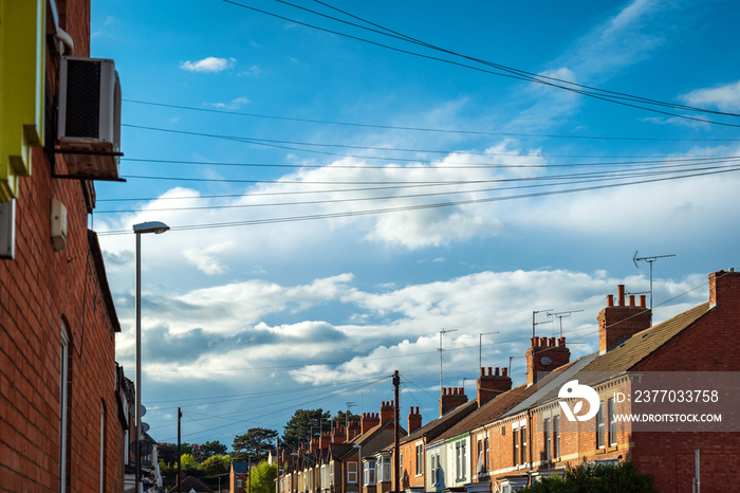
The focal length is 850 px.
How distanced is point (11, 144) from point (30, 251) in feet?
5.15

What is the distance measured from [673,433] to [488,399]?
25019 millimetres

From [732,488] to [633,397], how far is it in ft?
13.4

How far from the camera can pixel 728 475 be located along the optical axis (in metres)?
27.1

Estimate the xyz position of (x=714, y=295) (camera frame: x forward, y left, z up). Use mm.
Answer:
(28984, -11666, -1667)

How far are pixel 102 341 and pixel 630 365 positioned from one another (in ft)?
68.2

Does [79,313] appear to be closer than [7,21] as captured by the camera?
No

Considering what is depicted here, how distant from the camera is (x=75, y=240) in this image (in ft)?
26.4

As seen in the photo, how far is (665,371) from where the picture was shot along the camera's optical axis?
2789cm

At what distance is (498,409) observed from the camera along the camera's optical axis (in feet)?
143

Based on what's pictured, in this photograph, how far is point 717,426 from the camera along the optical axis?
27.4 meters

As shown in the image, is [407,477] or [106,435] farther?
[407,477]

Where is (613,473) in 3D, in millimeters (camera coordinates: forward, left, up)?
(26438, -7535, -7012)

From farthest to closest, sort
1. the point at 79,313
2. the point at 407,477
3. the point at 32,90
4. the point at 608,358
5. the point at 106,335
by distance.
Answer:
the point at 407,477, the point at 608,358, the point at 106,335, the point at 79,313, the point at 32,90

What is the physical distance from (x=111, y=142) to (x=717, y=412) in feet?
86.0

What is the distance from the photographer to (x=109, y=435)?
44.5 ft

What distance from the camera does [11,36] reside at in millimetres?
4090

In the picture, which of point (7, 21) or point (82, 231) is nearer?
point (7, 21)

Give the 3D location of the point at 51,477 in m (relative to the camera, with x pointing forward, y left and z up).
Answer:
(6.72, 2.51, -1.82)

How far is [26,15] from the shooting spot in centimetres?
416

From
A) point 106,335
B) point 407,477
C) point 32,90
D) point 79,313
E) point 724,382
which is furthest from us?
point 407,477

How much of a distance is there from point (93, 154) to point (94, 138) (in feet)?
1.32

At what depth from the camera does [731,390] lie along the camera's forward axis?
2789 centimetres
